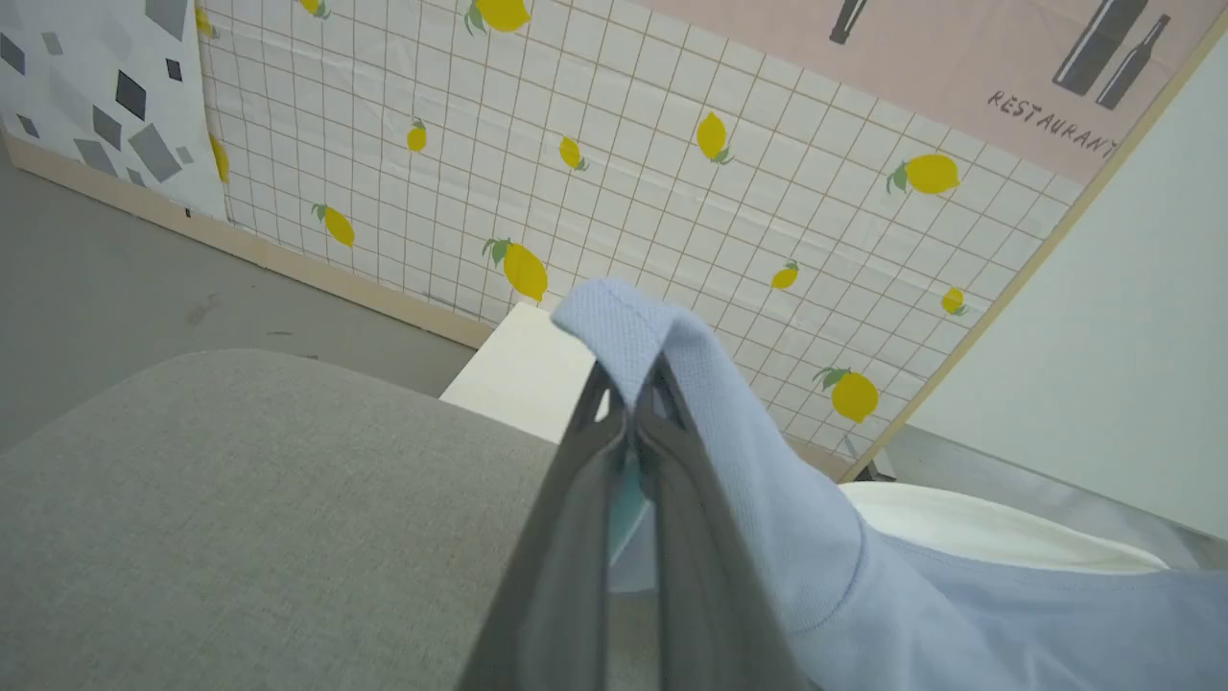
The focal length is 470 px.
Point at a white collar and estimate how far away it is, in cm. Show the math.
Pixel: (978, 528)
Endpoints: (994, 564), (1010, 507)
Size in the image = √((1010 - 994)² + (564 - 507)²) = 59 px
True size ≈ 3.2 cm
Depth = focal length × true size / size in the image = 470 × 3.2 / 59 = 25.5 cm
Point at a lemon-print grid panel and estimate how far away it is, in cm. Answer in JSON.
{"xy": [672, 192], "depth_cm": 68.6}
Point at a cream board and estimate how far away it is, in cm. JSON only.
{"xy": [523, 369], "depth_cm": 71.1}
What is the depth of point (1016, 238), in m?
0.628
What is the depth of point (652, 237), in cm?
72.8
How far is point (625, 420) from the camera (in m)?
0.084
